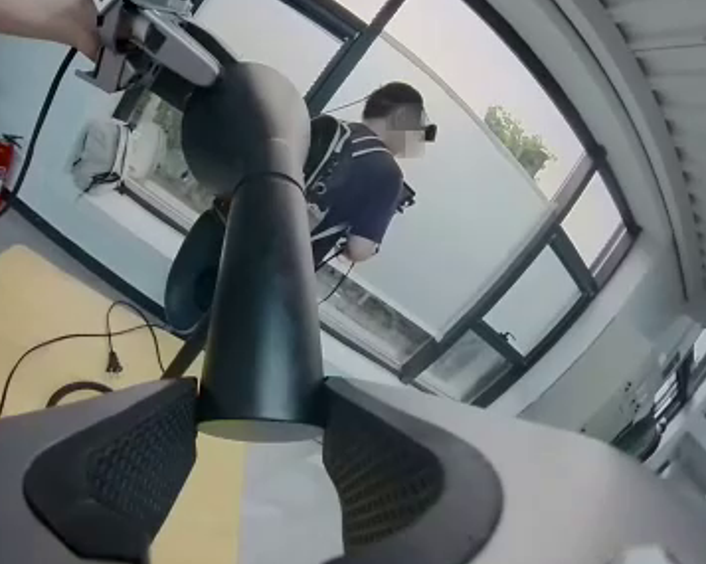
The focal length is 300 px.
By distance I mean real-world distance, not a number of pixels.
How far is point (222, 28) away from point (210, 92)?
5.239 feet

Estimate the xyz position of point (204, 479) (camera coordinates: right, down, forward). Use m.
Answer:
(-0.220, 0.340, 0.418)

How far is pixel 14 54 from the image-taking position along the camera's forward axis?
1.985 feet

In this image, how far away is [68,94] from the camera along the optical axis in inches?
33.09

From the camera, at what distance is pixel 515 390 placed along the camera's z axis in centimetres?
252.6

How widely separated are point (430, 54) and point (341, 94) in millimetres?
583

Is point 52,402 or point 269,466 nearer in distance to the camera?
point 52,402

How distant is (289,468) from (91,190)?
183.5cm

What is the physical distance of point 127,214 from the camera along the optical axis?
1.294 meters

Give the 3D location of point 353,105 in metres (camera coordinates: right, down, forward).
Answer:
(0.043, -0.944, 1.482)

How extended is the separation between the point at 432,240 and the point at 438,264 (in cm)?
17.6

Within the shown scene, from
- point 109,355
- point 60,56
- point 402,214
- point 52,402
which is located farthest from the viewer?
point 402,214

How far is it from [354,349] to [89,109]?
7.212 ft

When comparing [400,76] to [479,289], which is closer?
[400,76]

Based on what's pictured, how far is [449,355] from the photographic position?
2486 millimetres

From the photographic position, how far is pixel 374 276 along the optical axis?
1978mm

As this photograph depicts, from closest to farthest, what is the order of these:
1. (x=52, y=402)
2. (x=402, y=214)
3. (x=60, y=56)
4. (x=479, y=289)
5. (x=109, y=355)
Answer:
1. (x=52, y=402)
2. (x=109, y=355)
3. (x=60, y=56)
4. (x=402, y=214)
5. (x=479, y=289)

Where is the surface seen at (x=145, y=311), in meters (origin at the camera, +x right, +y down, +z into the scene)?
(-1.177, 0.212, 1.458)

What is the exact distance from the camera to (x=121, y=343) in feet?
1.504

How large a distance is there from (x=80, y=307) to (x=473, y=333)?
8.018ft

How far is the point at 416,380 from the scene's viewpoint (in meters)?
2.447

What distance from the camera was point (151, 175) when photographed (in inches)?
55.94

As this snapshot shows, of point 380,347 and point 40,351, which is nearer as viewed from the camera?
point 40,351
